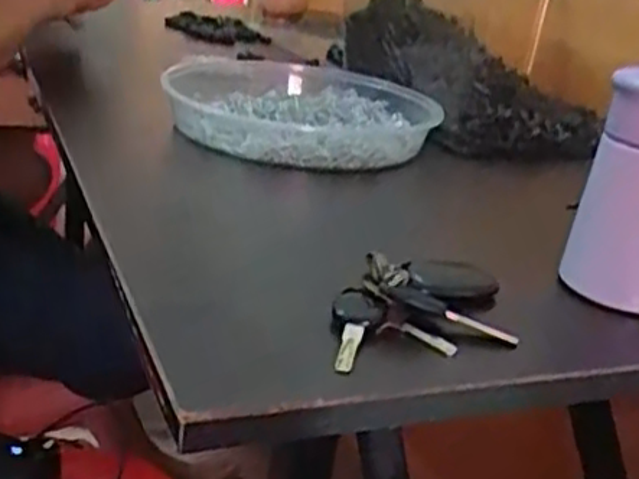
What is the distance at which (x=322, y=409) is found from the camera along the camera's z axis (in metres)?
0.359

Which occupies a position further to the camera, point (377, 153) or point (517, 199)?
point (517, 199)

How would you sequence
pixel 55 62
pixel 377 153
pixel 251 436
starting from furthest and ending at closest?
pixel 55 62, pixel 377 153, pixel 251 436

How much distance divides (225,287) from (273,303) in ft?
0.172

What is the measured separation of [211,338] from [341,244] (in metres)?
0.183

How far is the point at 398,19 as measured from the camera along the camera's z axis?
37.11 inches

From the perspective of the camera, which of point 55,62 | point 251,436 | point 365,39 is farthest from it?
point 55,62

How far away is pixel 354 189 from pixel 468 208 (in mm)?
126

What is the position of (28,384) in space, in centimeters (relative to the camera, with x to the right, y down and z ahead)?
(-30.4, 15.1, 88.8)

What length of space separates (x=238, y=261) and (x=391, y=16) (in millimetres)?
334

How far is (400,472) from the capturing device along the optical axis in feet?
2.039

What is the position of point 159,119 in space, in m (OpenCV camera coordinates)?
(-0.250, -0.188, 1.336)

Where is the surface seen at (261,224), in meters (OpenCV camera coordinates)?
(-0.052, -0.014, 0.773)

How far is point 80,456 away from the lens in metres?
0.719

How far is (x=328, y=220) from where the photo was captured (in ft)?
2.519

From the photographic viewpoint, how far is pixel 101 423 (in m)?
0.870

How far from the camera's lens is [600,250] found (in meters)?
0.508

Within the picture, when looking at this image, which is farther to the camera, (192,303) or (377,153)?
(192,303)

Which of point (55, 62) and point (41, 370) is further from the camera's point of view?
point (55, 62)

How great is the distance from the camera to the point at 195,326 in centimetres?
86.9

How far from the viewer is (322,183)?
0.726 meters

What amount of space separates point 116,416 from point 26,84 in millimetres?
782

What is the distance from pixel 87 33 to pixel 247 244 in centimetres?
38.1
